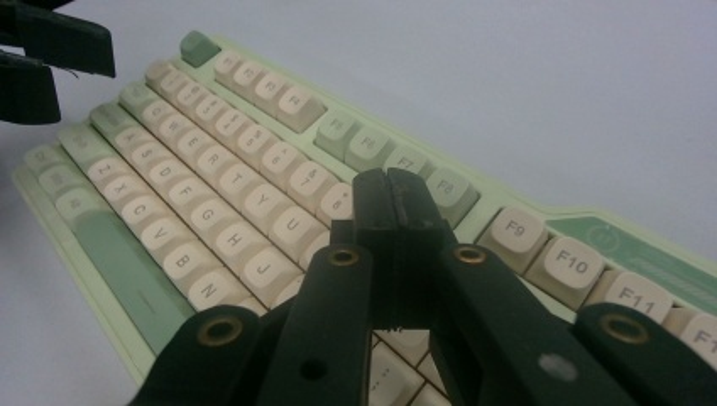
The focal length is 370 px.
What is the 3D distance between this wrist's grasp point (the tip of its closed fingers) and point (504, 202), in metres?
0.052

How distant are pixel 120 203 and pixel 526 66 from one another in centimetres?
23.4

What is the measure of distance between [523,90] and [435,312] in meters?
0.182

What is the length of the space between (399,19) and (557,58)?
11.4cm

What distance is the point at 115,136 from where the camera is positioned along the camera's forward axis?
189 mm

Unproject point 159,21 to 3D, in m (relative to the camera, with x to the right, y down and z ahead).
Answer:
(-0.173, -0.159, 0.319)

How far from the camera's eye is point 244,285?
138 mm

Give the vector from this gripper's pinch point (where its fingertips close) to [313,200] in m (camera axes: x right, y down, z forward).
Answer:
(-0.026, -0.007, 0.034)

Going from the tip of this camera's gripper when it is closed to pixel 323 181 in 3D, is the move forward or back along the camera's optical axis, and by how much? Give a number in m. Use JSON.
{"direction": "forward", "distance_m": 0.035}

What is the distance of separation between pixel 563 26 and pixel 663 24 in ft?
0.188

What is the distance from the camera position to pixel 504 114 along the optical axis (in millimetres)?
205

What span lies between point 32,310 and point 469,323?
20.6 centimetres

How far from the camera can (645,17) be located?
0.778 ft

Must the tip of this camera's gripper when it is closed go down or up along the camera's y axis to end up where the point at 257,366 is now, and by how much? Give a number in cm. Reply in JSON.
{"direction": "down", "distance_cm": 1.7}

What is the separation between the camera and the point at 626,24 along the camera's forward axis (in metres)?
0.236

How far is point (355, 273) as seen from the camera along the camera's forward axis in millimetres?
66

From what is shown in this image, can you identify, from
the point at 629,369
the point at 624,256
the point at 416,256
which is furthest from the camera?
the point at 624,256

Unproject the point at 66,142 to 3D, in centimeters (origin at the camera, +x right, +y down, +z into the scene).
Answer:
(-15.2, -3.1, 19.1)

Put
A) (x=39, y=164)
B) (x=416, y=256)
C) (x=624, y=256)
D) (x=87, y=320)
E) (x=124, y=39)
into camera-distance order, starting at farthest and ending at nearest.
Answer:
(x=124, y=39) → (x=39, y=164) → (x=87, y=320) → (x=624, y=256) → (x=416, y=256)

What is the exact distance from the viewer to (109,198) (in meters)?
0.166

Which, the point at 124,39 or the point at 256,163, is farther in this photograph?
the point at 124,39

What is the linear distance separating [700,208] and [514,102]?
98 mm

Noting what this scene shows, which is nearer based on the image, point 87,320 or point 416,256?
point 416,256

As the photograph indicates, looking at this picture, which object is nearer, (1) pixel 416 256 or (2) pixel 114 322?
(1) pixel 416 256

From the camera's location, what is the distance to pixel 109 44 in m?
0.179

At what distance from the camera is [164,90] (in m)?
0.201

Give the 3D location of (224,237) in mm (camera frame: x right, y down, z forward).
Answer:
(-53, 14, 144)
